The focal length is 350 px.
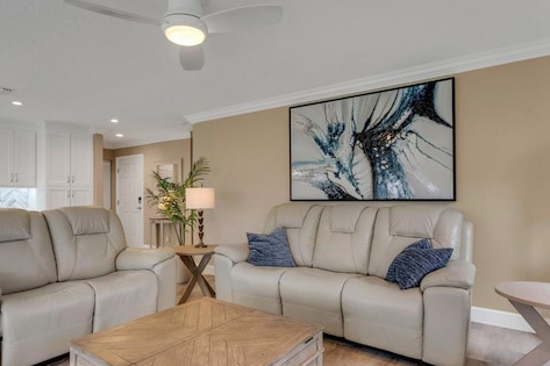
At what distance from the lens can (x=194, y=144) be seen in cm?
509

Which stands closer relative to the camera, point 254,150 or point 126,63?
point 126,63

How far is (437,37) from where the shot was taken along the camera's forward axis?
2.68 metres

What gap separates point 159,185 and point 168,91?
1.29m

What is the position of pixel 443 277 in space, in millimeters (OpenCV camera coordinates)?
(1093, 612, 2256)

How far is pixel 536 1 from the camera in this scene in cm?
221

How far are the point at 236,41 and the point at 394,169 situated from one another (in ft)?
6.29

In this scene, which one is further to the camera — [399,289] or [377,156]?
[377,156]

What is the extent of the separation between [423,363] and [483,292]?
114 cm

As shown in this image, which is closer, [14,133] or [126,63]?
[126,63]

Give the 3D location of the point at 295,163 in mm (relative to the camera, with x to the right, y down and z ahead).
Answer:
(244, -232, 4084)

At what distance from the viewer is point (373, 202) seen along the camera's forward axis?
3582 mm

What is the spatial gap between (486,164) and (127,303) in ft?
10.6

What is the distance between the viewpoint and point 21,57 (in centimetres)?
290

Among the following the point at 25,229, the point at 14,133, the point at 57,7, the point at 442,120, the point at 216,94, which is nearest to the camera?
the point at 57,7

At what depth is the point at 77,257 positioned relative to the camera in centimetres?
290

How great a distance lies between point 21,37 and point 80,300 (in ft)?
6.49

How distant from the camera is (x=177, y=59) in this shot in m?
3.02

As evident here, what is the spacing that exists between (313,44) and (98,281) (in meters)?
2.54

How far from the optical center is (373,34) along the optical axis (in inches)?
102

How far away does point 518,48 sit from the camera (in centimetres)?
286

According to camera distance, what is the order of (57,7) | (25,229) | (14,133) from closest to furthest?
1. (57,7)
2. (25,229)
3. (14,133)

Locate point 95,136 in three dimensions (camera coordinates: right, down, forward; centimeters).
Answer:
(-320, -83, 611)
